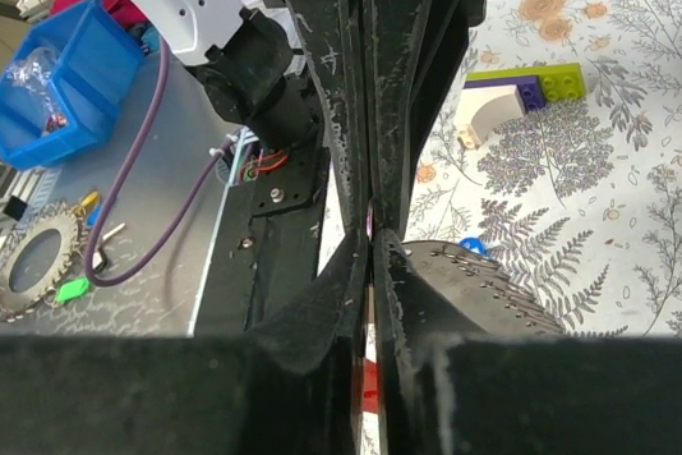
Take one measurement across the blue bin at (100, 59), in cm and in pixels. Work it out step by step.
Real span: about 25.8 cm
Edge pixels: (17, 167), (110, 18)
Span in pixels = sqrt((110 - 17)^2 + (167 - 18)^2) = 176 px
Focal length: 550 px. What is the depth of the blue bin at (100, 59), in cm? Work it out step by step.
Depth = focal length * real span / span in pixels = 550 * 25.8 / 176 = 80.6 cm
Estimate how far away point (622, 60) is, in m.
0.462
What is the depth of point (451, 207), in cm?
45.2
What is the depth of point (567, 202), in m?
0.408
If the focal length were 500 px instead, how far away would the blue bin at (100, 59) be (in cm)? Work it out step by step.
Depth = focal length * real span / span in pixels = 500 * 25.8 / 176 = 73.3 cm
